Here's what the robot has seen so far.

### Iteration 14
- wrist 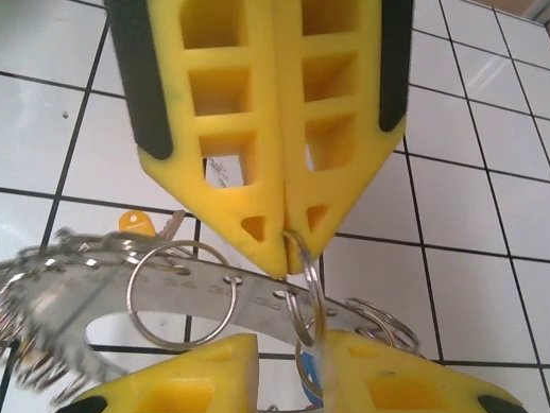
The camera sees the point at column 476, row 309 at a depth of 36.2 centimetres.
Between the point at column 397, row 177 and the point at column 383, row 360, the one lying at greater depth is the point at column 397, row 177.

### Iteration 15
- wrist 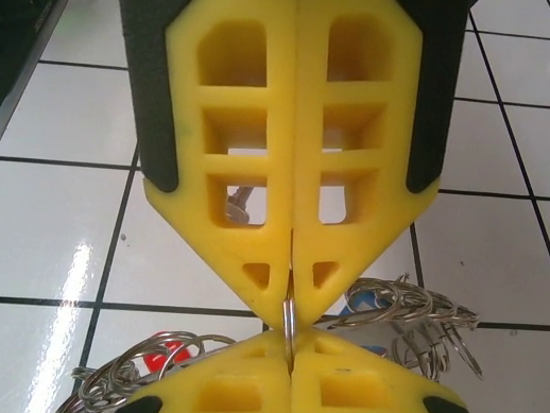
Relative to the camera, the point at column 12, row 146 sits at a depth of 30.0 centimetres.
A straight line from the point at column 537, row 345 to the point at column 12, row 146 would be 37.7 centimetres long.
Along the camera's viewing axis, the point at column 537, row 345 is 25.7 centimetres out.

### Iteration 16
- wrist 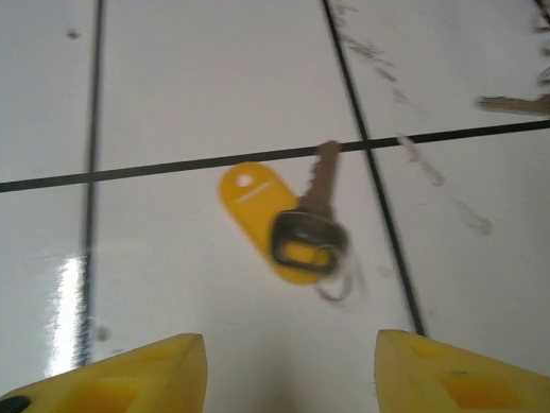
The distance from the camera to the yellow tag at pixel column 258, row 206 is 14.2 centimetres.

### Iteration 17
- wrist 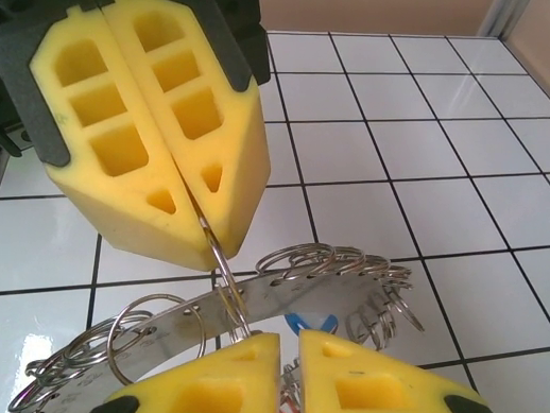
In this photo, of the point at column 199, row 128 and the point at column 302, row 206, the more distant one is the point at column 302, row 206.
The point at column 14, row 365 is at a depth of 31.0 centimetres.
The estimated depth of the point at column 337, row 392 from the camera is 6.7 centimetres.
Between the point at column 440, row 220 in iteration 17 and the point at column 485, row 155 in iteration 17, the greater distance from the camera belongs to the point at column 485, row 155 in iteration 17.

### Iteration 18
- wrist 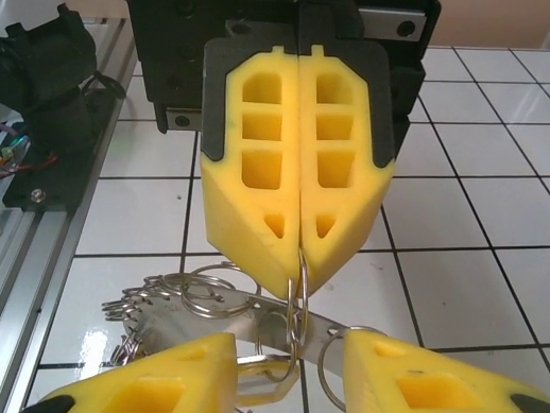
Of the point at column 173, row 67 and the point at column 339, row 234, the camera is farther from the point at column 173, row 67.
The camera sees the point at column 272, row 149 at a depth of 10.6 centimetres.
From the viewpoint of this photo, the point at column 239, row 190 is 10.2 centimetres away.

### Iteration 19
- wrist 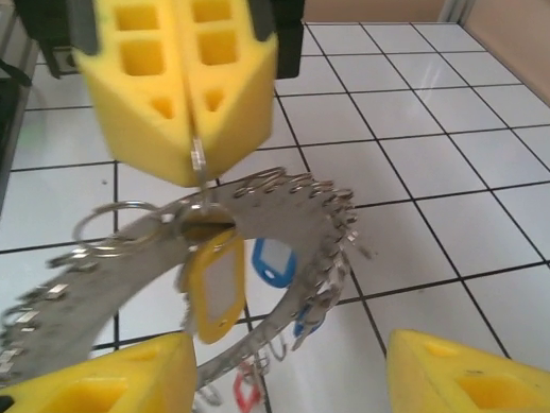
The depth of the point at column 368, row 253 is 38.2 centimetres.
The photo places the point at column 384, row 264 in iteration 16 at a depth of 13.6 centimetres.
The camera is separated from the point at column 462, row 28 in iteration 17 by 73.4 centimetres.
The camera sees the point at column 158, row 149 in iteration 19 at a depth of 10.3 centimetres.
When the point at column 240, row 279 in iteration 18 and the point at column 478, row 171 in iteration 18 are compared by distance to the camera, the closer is the point at column 240, row 279 in iteration 18.
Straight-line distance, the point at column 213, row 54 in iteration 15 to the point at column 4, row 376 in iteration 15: 23.7 centimetres.
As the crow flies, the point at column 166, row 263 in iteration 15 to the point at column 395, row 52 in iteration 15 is 22.6 centimetres.
